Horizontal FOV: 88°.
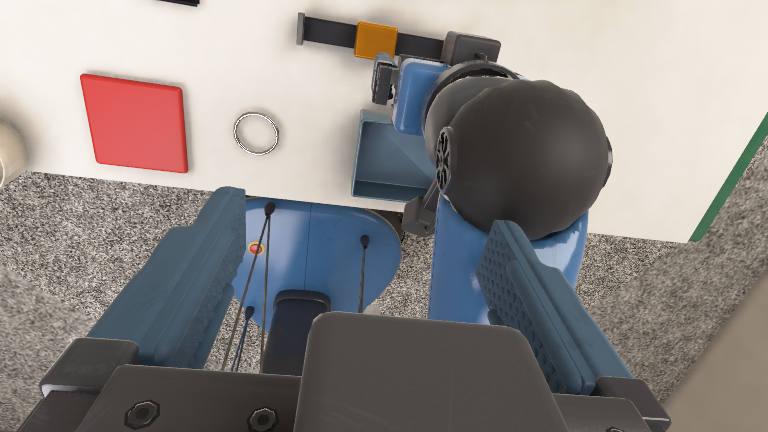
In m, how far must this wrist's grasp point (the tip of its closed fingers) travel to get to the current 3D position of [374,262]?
1.053

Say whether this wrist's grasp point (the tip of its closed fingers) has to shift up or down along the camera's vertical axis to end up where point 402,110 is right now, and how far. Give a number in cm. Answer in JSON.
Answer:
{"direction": "up", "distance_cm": 8.1}

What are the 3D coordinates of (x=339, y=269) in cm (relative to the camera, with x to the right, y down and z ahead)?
(-13.5, 16.2, 120.5)

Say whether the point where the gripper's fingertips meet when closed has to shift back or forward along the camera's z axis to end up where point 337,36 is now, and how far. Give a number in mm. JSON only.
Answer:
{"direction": "forward", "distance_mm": 284}

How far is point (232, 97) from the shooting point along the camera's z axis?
480mm

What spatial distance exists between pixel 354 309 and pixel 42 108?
97.2 cm

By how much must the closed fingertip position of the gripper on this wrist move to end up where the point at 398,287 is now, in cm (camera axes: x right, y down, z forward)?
(6.4, 28.0, 144.2)

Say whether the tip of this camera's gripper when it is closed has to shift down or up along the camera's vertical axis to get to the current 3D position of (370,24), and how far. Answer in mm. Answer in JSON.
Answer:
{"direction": "up", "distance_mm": 209}

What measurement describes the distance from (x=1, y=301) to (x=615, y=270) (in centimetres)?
240.0

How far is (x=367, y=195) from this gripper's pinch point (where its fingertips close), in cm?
34.8

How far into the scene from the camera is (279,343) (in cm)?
104.7

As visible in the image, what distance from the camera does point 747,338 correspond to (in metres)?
1.729

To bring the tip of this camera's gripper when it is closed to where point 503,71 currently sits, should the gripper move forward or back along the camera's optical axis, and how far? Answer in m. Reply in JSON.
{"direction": "forward", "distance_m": 0.082}

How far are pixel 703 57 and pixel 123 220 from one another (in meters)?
1.581

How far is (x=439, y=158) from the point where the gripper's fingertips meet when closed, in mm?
57

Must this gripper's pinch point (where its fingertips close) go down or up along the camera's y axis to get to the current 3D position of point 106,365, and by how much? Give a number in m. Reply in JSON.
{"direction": "down", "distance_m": 0.021}

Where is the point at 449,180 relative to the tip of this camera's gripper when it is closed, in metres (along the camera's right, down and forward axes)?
(0.035, -0.023, 0.019)

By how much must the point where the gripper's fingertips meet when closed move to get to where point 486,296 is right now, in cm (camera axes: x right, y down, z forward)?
(4.6, 2.4, -0.3)

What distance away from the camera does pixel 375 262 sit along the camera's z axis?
1.202 metres

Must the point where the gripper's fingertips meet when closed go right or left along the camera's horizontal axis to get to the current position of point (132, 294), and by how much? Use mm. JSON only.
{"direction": "left", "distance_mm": 53}
